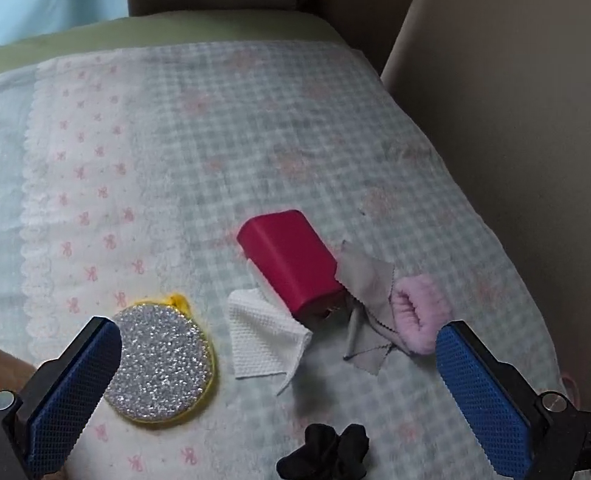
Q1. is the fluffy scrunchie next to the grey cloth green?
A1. no, it's pink

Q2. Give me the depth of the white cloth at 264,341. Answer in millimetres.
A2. 328 mm

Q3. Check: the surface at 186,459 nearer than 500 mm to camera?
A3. yep

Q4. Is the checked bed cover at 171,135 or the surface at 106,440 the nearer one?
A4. the surface at 106,440

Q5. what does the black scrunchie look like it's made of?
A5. some kind of fabric

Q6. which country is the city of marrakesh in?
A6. morocco

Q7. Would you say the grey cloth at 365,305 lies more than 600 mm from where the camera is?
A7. nope

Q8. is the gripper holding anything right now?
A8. no, its jaws are open and it isn't holding anything.

